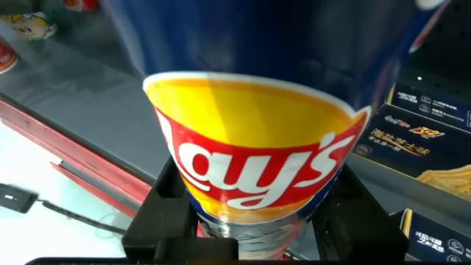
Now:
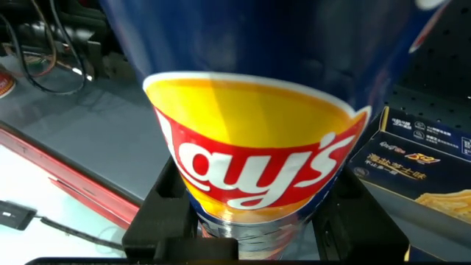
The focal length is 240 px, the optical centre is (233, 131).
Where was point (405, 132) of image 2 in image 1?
[411, 105]
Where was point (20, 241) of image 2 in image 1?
[21, 224]
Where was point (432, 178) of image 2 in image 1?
[435, 153]
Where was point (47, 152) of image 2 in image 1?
[51, 126]
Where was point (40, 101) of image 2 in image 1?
[43, 77]
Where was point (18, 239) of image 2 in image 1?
[19, 222]
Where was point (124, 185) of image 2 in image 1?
[127, 158]
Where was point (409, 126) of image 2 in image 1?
[415, 100]
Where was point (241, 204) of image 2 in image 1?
on the gripper
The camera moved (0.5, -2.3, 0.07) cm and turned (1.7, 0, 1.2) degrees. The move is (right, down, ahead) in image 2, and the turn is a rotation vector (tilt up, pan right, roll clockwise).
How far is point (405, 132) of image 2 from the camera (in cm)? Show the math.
Same point in image 1: (411, 105)
Lens distortion: small
Corrected for the turn = (411, 105) rotated by (-1.7, 0, -1.2) degrees = (410, 108)
Shift in y = 108 - 132 = -24 px
Pixels from centre = 108 - 131 = -23 px
Depth = (focal length × move down - pixels from centre × move ahead) / shift = (240 × (-2.3) - (-23) × 0.07) / (-24) = (-552 - (-1.61)) / (-24) = -550.39 / (-24) = 22.9 cm
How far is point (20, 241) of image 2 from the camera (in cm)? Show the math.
Same point in image 1: (21, 224)
Lens distortion: small
Corrected for the turn = (21, 224) rotated by (-1.7, 0, -1.2) degrees = (20, 237)
Shift in y = 237 - 241 = -4 px, too small to triangulate
Estimated depth ≈ 119.4 cm
